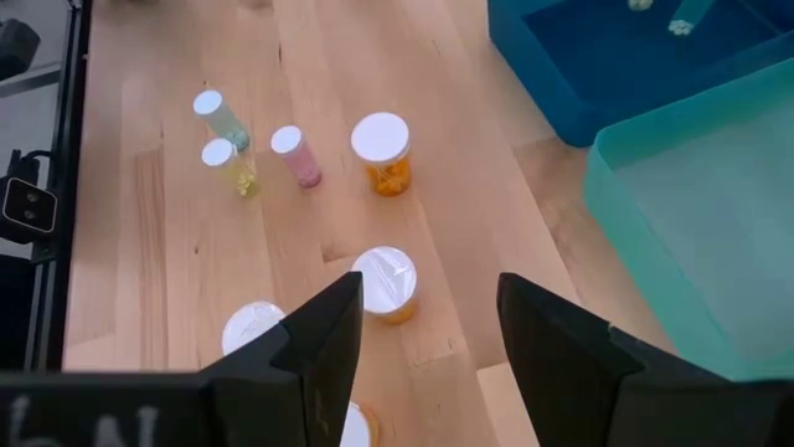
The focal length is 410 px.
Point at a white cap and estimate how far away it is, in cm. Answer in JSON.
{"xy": [379, 138], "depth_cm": 31.1}
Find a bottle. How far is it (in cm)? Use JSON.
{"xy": [288, 143], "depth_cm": 32.1}
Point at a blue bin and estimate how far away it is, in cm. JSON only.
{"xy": [599, 61], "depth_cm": 39.5}
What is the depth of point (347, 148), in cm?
39.0
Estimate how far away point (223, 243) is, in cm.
36.3
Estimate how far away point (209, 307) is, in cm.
34.1
